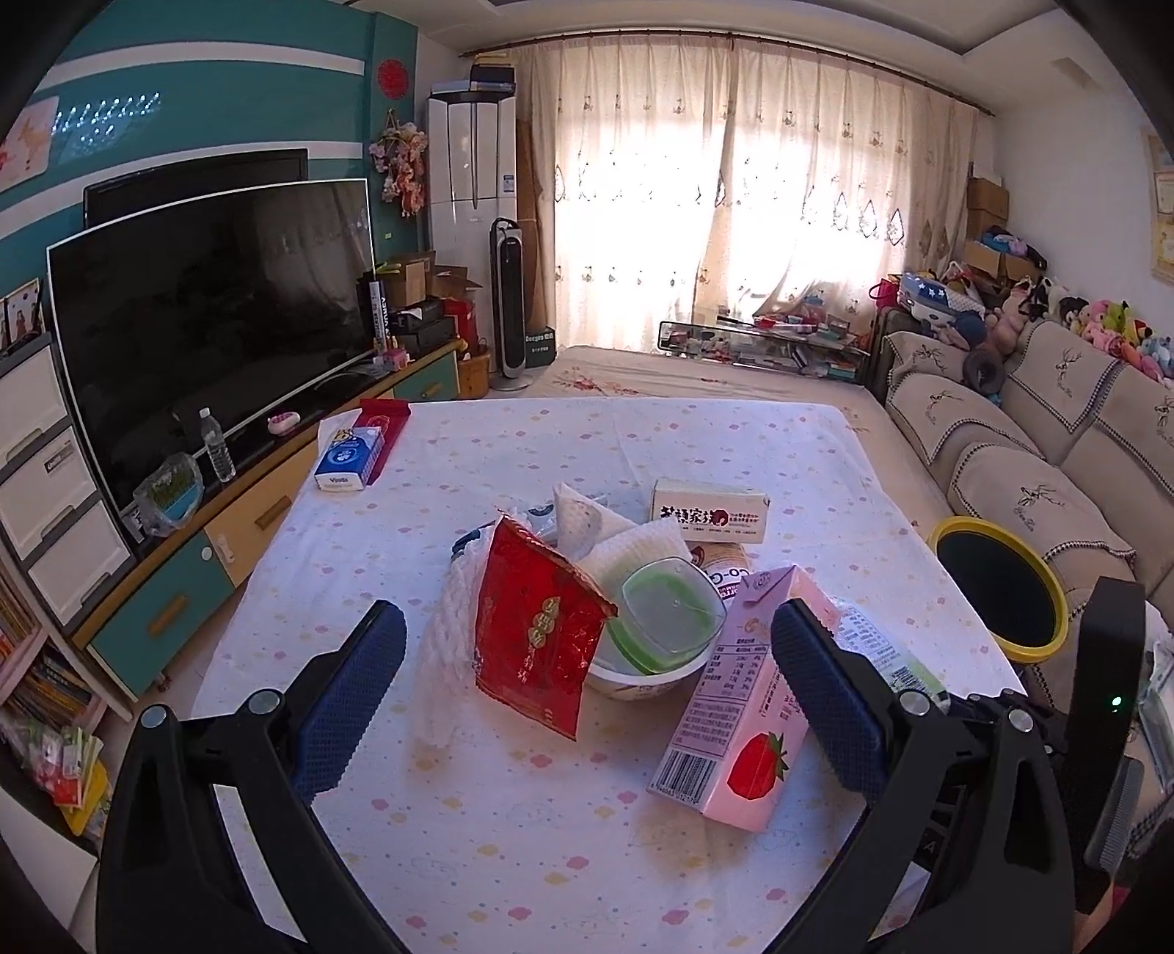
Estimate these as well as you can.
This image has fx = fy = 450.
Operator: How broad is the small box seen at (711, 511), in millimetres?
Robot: 35
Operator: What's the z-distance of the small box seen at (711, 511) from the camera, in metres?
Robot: 0.265
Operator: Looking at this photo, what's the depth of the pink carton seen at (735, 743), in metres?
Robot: 0.151
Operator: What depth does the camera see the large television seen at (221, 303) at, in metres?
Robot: 1.073
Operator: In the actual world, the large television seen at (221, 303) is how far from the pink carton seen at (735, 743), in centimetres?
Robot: 173.7
